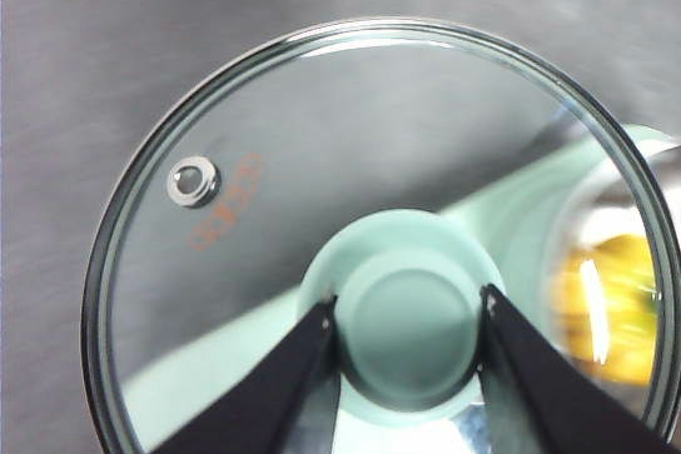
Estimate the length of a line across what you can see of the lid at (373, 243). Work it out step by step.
Real size ≈ 15.7 cm
Endpoints: (94, 243), (676, 243)
Size in pixels = 676 - 94 = 582 px
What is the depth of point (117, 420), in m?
0.14
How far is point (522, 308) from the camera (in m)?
0.20
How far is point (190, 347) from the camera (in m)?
0.15
